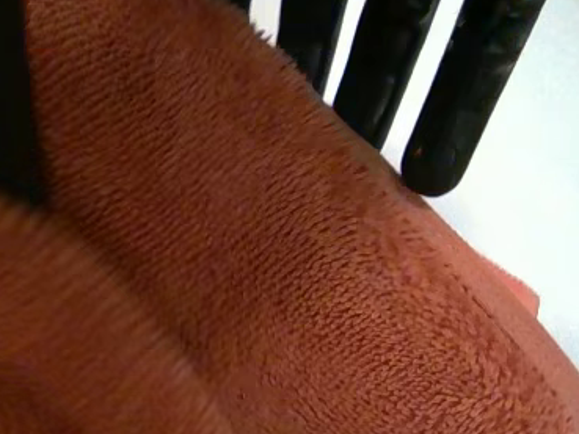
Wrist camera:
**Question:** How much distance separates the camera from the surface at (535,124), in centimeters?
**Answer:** 31.8

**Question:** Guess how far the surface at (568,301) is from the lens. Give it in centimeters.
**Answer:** 24.7

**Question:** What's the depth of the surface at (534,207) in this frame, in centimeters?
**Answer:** 27.2

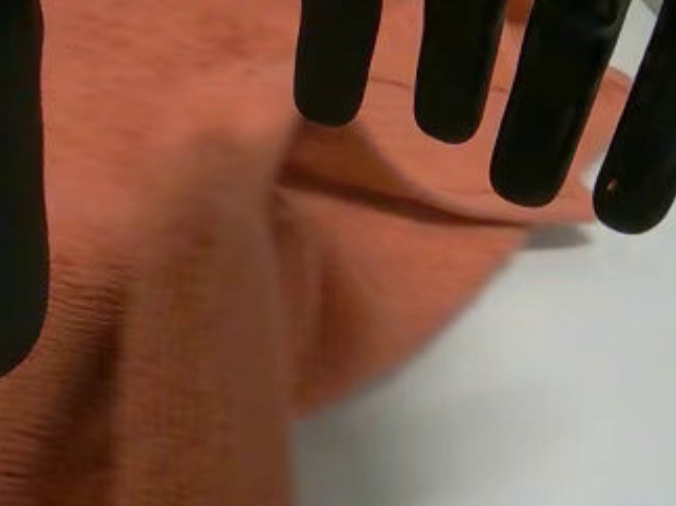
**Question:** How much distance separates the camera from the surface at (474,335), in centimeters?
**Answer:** 29.2

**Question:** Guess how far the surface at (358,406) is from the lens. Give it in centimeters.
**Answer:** 24.2

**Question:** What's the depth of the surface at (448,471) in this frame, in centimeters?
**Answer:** 24.6

